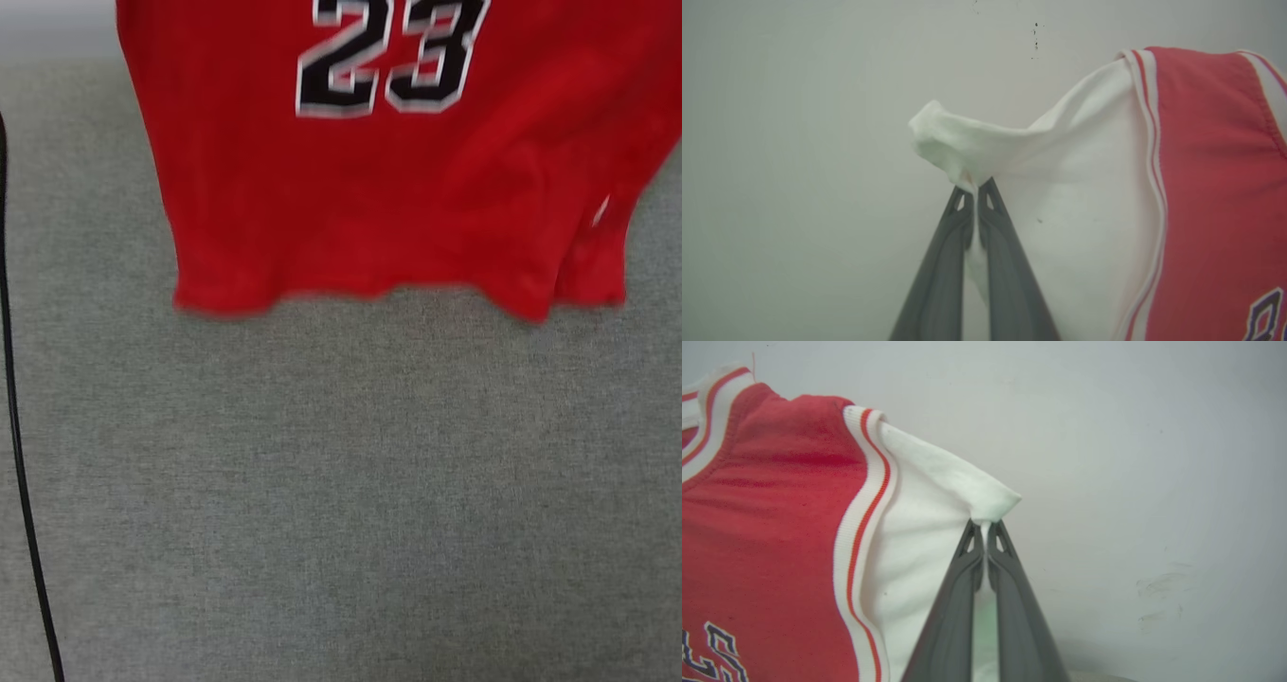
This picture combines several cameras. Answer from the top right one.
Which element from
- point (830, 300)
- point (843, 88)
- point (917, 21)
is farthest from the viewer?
point (830, 300)

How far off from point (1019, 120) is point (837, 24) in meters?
0.27

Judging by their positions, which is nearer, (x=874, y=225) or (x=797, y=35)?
(x=797, y=35)

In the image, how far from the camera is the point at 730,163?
1.138 feet

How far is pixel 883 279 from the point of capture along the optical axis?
16.19 inches

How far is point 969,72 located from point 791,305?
53.0 centimetres

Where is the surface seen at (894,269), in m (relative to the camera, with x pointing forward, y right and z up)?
(0.408, -0.155, -0.190)

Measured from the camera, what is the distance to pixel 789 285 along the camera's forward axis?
16.02 inches

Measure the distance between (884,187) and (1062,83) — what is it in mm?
319

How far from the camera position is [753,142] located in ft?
1.12

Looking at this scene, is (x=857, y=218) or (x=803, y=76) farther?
(x=857, y=218)

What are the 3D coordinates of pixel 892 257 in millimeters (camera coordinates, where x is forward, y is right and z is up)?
(402, -157, -164)

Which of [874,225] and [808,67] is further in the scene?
[874,225]

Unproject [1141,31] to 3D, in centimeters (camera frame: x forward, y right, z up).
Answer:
(32.6, 23.3, 19.1)

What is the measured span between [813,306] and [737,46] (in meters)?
0.44

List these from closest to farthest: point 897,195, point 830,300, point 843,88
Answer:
point 843,88, point 897,195, point 830,300

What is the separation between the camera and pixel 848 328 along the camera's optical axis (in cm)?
43.6

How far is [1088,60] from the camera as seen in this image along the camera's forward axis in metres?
0.33

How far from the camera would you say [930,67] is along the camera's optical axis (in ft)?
1.03

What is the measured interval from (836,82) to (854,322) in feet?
1.44

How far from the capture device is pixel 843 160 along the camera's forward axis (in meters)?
0.36

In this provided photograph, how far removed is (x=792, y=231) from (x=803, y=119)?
0.636 feet

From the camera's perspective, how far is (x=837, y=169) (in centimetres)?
35.9
